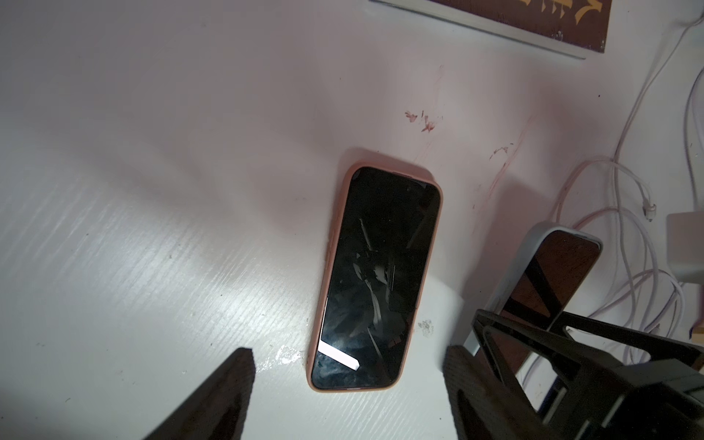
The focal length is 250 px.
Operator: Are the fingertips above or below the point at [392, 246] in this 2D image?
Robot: below
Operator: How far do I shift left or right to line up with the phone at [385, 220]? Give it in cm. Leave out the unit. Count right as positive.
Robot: 2.4
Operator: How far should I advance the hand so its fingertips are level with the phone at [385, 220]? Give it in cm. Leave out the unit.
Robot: 8.9
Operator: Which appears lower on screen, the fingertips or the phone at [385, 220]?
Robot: the fingertips
